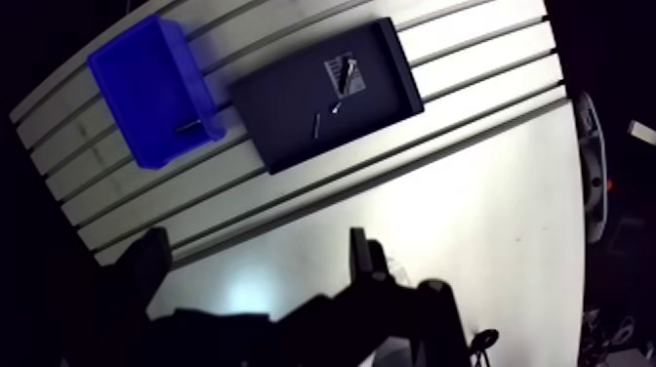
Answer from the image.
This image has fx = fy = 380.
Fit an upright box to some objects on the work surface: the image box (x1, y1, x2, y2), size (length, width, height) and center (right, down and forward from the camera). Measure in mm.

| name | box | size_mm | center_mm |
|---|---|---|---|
| blue plastic bin | [88, 15, 226, 169] | [166, 111, 79] | [-201, -112, 407] |
| black tray | [230, 18, 424, 174] | [211, 129, 28] | [-1, -105, 447] |

